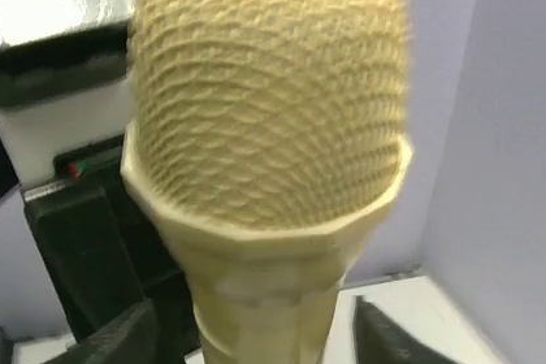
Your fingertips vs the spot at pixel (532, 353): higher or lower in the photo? higher
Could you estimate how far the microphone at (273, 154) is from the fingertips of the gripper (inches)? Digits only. 3.0
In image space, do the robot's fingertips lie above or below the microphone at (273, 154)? below
